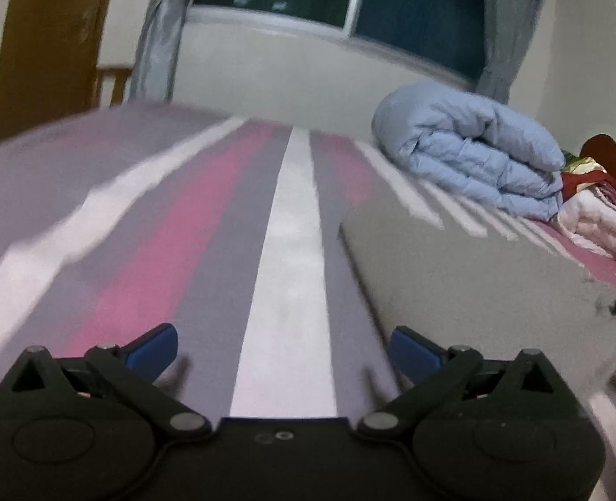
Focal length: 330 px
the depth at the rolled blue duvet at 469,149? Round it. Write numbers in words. Twenty-eight inches.
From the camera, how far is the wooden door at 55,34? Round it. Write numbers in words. Forty-one inches.
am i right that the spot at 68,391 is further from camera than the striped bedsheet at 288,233 No.
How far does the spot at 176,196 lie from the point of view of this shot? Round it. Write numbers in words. Thirteen inches.
